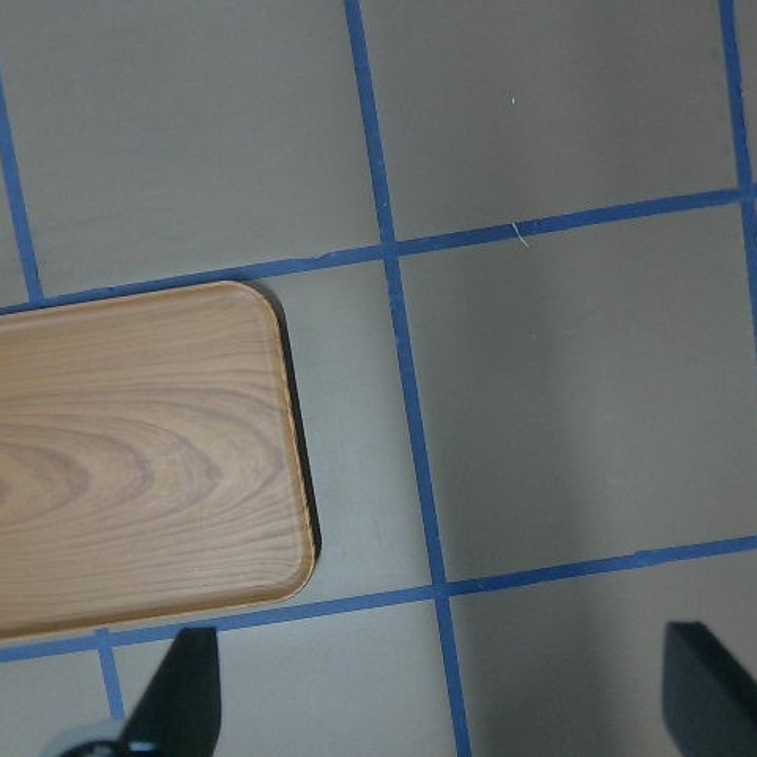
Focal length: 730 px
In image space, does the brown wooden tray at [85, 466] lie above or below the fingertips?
above
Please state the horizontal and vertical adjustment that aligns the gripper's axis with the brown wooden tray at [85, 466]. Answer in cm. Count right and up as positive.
(-21.9, -4.1)
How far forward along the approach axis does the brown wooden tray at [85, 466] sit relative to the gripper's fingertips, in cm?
34.3
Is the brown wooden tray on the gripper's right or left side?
left
